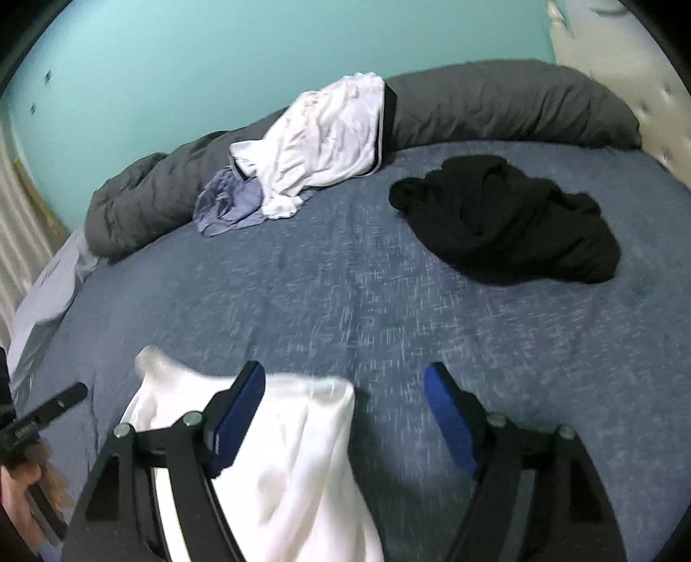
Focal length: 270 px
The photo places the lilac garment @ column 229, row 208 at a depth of 48.0 cm.
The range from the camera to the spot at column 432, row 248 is 26.5 cm.
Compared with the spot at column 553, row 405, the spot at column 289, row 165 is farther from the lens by 30.8 cm.
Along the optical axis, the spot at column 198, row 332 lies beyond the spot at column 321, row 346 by 5.7 cm.
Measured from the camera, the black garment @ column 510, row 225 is 19.4 cm away.
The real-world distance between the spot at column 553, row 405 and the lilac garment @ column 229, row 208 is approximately 57.6 cm.
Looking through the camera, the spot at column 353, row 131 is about 44.4 cm away.
